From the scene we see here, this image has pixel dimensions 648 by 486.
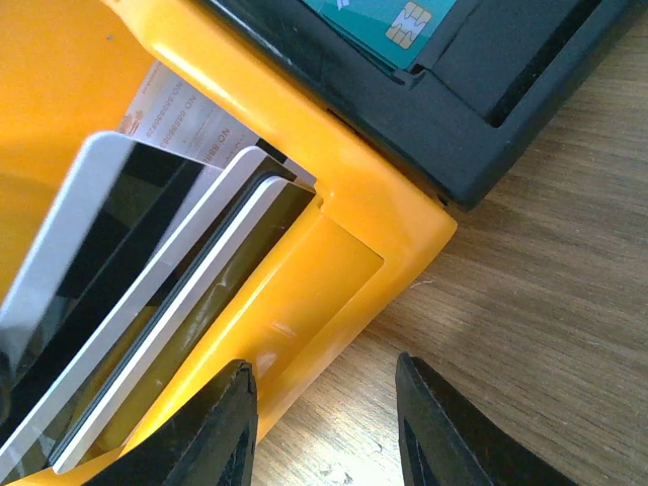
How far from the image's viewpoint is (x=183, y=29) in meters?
0.062

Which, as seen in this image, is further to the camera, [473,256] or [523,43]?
[473,256]

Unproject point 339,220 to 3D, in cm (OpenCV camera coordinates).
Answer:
(0.3, -0.5, 7.7)

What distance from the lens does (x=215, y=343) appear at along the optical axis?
0.082 metres

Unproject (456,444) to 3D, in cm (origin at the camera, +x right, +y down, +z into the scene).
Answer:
(2.0, 3.1, 6.0)

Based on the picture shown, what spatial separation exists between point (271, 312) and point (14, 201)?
14.9cm

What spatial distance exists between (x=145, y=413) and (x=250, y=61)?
3.01 inches

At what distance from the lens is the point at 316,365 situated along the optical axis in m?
0.094

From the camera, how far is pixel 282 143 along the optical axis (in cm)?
7.0

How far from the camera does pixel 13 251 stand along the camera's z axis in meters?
0.162

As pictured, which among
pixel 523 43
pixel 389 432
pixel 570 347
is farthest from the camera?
pixel 389 432

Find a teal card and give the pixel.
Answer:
(390, 20)

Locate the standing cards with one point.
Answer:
(153,305)

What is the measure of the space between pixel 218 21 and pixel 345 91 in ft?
0.077

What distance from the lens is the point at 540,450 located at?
92 mm

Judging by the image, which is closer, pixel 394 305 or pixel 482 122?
pixel 482 122

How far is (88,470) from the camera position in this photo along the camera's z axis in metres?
0.092

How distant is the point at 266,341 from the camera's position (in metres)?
0.085
